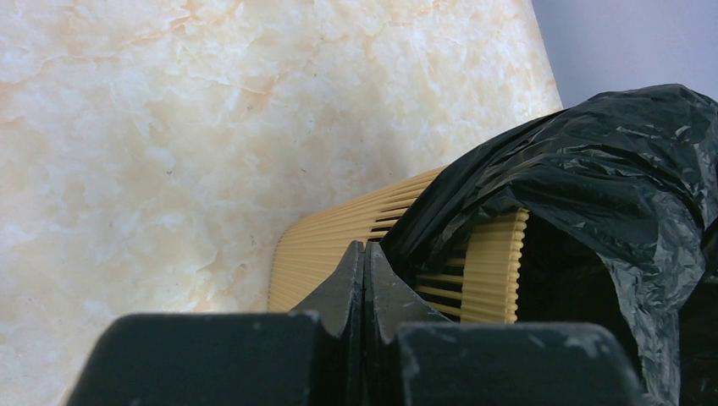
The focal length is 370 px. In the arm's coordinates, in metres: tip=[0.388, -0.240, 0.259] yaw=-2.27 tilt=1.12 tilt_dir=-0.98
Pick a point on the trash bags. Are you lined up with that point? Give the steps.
Trash bags: pixel (610, 144)
Where the gripper would land, going straight down: (241, 259)
Gap right in the picture ≈ 0.040 m
Gap up in the picture ≈ 0.030 m
Picture right, in the arm's axes = (cos(yaw), sin(yaw)) = (cos(-2.27), sin(-2.27)) = (-0.644, -0.765)
Picture up, in the arm's axes = (-sin(yaw), cos(yaw)) = (0.765, -0.644)
Move = gap right × picture right + gap up × picture up = 0.040 × (-0.644, -0.765) + 0.030 × (0.765, -0.644) = (-0.003, -0.050) m
Goal = tip + move = (0.388, -0.240) + (-0.003, -0.050) = (0.385, -0.290) m
Length of the move = √((-0.003)² + (-0.050)²) = 0.050 m
Lined up (within 0.02 m)? 0.050 ≥ 0.02, so no
